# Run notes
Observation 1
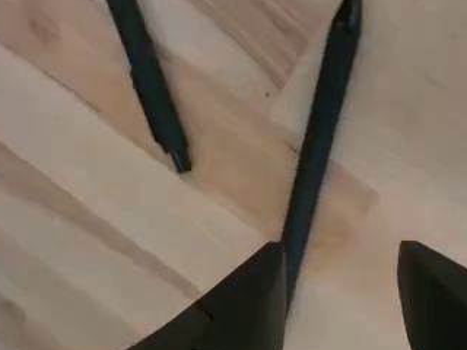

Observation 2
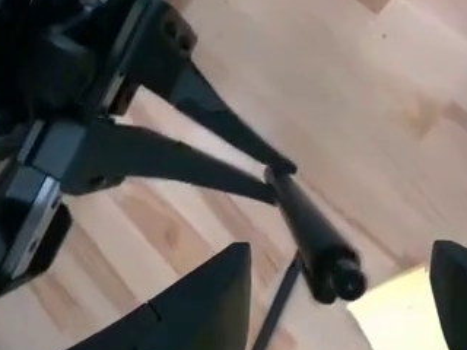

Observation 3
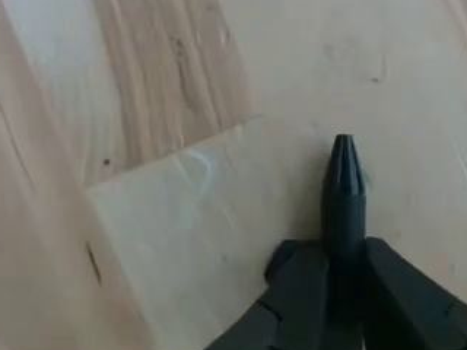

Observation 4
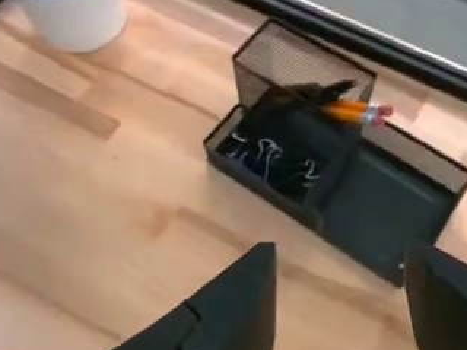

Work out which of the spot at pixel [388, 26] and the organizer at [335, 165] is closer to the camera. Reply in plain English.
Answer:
Measured from the camera, the closer of the spot at pixel [388, 26] and the organizer at [335, 165] is the organizer at [335, 165].
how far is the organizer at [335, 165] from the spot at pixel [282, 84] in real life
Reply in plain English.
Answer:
As the crow flies, the spot at pixel [282, 84] to the organizer at [335, 165] is 3.3 inches.
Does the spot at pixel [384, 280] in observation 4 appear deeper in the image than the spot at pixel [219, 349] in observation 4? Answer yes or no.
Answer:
Yes.
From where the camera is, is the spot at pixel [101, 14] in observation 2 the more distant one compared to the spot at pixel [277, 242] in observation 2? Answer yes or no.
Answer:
No.
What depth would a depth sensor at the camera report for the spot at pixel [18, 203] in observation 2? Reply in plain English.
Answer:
The photo places the spot at pixel [18, 203] in observation 2 at a depth of 7.6 inches.
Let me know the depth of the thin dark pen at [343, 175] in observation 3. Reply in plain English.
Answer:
The thin dark pen at [343, 175] in observation 3 sits 3.7 inches from the camera.
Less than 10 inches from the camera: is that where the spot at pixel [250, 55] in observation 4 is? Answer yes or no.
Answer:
No.
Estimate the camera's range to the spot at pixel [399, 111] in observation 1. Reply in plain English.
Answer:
The spot at pixel [399, 111] in observation 1 has a depth from the camera of 5.8 inches.
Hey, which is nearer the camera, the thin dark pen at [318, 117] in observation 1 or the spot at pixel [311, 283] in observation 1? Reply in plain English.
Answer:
Of the thin dark pen at [318, 117] in observation 1 and the spot at pixel [311, 283] in observation 1, the camera is closer to the thin dark pen at [318, 117] in observation 1.
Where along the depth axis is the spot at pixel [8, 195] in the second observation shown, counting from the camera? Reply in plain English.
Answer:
The spot at pixel [8, 195] in the second observation shown sits 7.6 inches from the camera.
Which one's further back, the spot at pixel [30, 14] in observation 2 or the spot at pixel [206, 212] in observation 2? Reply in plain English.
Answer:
Between the spot at pixel [30, 14] in observation 2 and the spot at pixel [206, 212] in observation 2, the one lying at greater depth is the spot at pixel [206, 212] in observation 2.
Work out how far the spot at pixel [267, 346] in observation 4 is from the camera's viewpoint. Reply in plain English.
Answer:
The estimated depth of the spot at pixel [267, 346] in observation 4 from the camera is 3.5 inches.
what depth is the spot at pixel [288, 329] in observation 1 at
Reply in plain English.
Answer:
The spot at pixel [288, 329] in observation 1 lies at roughly 7.9 inches from the camera.
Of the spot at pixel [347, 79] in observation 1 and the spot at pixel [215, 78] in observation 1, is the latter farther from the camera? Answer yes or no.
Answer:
Yes.
